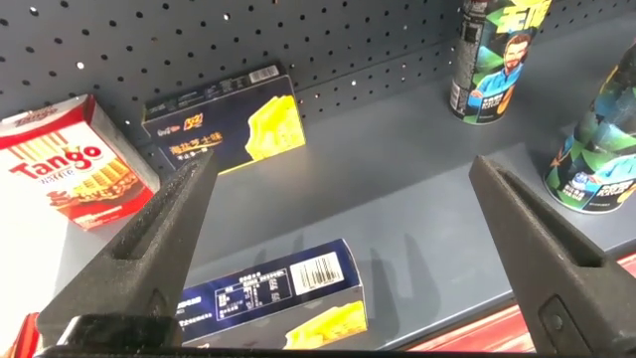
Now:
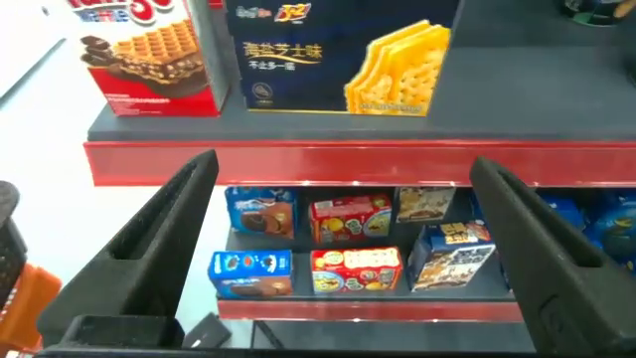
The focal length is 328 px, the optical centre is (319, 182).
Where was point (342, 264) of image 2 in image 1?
out of view
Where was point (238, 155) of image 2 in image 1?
out of view
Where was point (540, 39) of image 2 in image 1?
[441, 158]
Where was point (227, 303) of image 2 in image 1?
out of view
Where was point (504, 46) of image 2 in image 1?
[412, 181]
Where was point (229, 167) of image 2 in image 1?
out of view
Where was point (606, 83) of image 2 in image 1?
hidden
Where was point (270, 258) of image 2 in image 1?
out of view
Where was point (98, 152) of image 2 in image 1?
out of view
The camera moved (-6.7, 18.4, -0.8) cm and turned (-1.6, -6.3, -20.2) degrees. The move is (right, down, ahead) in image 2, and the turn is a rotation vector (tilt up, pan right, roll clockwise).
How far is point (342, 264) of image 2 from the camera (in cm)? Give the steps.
Match in image 1: out of view, so can't triangulate
Estimated depth ≈ 54.8 cm
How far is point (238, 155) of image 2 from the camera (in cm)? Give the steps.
Match in image 1: out of view, so can't triangulate
Estimated depth ≈ 27.6 cm
